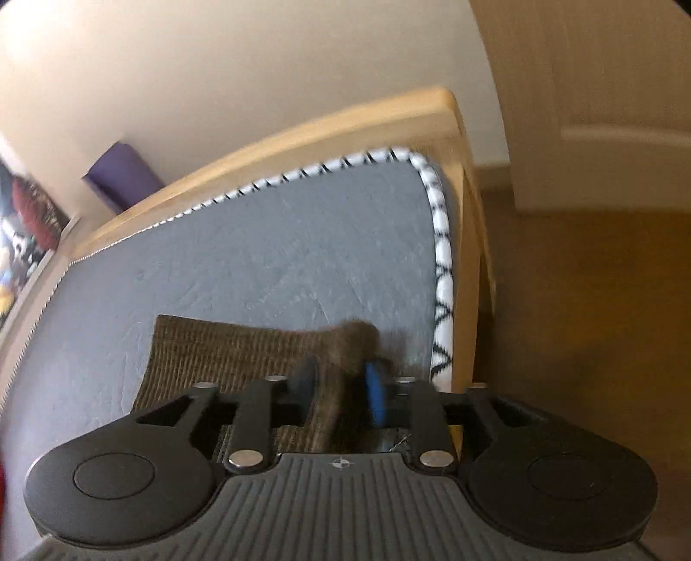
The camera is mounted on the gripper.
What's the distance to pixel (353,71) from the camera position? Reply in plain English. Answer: It's 60 cm away.
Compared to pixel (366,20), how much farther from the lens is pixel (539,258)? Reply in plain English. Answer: Looks like 17 cm.
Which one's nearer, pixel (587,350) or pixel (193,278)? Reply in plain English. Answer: The closer one is pixel (193,278).
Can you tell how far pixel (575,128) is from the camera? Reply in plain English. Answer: 48 cm, roughly.
